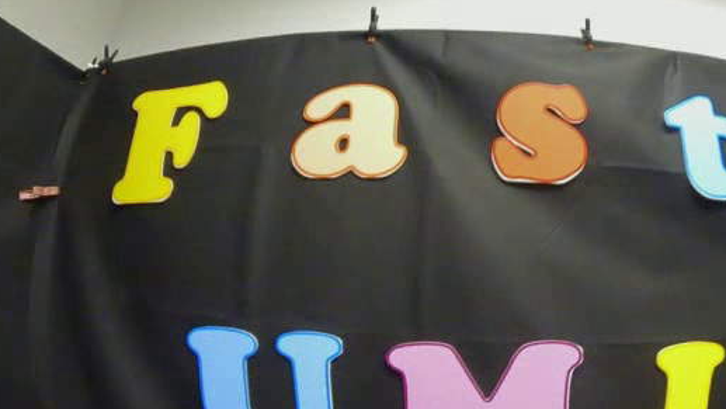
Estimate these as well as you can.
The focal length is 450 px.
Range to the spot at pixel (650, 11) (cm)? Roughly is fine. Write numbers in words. one hundred ten centimetres
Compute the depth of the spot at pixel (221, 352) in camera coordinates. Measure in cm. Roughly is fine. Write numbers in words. eighty-one centimetres
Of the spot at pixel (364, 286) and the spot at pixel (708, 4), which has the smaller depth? the spot at pixel (364, 286)
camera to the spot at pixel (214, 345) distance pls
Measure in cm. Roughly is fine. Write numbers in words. eighty-one centimetres
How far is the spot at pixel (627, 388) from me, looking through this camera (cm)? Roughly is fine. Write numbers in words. sixty-two centimetres
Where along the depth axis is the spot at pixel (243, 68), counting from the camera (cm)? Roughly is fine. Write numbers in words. ninety-five centimetres
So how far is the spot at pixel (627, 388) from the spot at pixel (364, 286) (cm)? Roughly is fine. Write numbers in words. fifty-one centimetres
